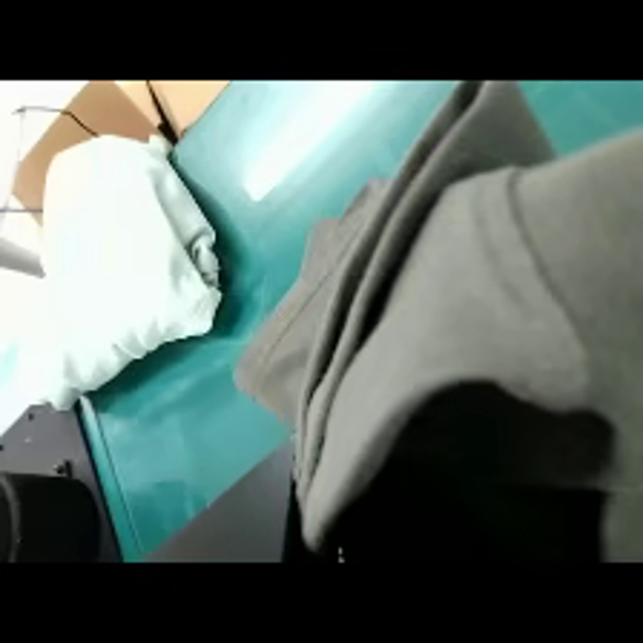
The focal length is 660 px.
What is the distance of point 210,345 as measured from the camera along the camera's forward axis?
517 mm

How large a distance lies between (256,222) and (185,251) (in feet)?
0.198

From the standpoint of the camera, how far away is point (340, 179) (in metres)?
0.472

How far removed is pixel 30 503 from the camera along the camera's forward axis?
495mm

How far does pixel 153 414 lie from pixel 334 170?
24.1 centimetres

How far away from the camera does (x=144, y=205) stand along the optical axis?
52.6 cm

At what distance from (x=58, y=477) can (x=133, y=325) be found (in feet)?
0.495

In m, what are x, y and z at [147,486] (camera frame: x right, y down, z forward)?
(-0.105, 0.104, 0.526)

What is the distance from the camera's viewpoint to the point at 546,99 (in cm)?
38.8

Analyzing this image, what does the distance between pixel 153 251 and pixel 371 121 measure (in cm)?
18.9

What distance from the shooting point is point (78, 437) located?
1.920ft

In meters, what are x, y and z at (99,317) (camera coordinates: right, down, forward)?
(-0.147, -0.033, 0.535)

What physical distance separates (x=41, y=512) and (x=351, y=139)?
360 mm

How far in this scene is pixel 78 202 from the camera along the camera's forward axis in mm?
566

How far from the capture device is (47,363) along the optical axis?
0.561m

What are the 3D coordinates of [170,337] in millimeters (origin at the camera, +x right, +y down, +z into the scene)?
(-87, -16, 525)

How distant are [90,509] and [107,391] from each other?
0.104 meters

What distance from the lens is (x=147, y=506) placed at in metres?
0.521
